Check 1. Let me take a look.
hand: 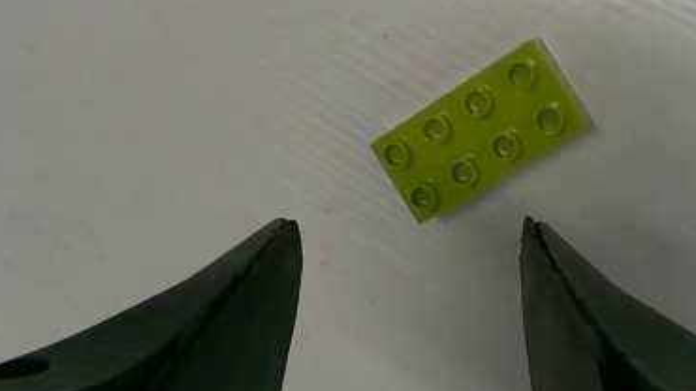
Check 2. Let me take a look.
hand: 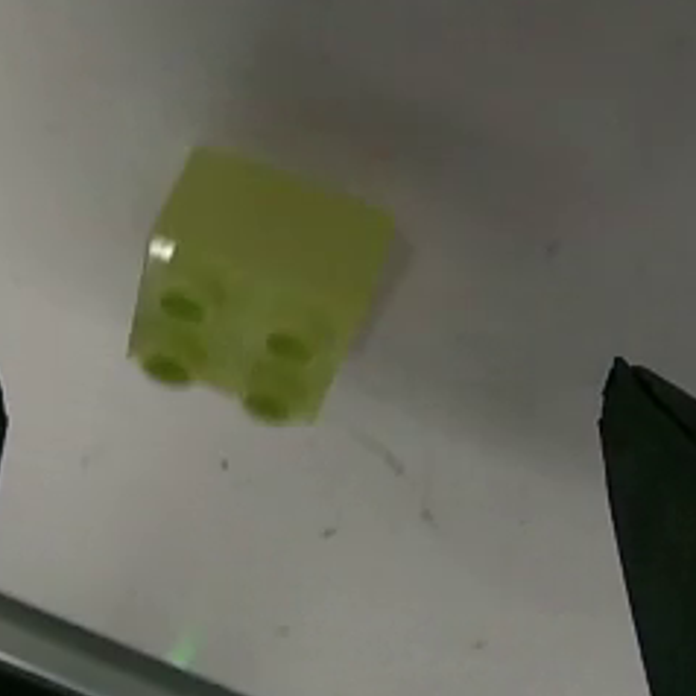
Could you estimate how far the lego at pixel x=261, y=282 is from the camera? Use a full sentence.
Looking through the camera, the lego at pixel x=261, y=282 is about 16.0 centimetres away.
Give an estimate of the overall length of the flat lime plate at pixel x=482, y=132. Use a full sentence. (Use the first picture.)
From one end to the other, the flat lime plate at pixel x=482, y=132 is roughly 6.4 centimetres.
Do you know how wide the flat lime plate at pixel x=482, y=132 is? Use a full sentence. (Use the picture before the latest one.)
Width-wise, the flat lime plate at pixel x=482, y=132 comes in at 3.2 centimetres.
